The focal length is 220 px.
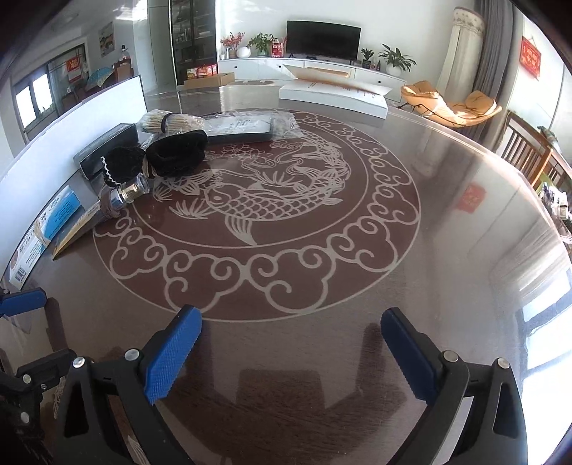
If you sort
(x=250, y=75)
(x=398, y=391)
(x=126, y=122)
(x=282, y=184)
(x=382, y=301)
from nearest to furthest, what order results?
(x=398, y=391)
(x=382, y=301)
(x=282, y=184)
(x=126, y=122)
(x=250, y=75)

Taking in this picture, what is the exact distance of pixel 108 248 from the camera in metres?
0.14

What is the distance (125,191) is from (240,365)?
0.557ft

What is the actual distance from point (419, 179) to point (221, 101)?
376mm

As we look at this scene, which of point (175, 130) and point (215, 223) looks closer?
point (215, 223)

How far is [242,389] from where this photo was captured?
9.4 cm

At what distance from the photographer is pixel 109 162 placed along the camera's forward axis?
0.445 feet

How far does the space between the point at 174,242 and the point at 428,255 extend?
0.20 metres

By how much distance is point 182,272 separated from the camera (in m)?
0.13

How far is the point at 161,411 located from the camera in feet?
0.26

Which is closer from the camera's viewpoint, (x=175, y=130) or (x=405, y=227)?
(x=405, y=227)

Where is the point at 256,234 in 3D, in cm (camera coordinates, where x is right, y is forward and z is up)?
(-2.4, 15.5, 0.7)

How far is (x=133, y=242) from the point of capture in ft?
0.48

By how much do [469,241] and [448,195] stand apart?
6.8 cm

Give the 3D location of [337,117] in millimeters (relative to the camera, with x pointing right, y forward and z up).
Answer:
(77, 308, 206)

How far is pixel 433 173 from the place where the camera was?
22.7 cm

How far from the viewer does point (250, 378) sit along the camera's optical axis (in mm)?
98

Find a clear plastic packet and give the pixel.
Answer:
[247, 127]
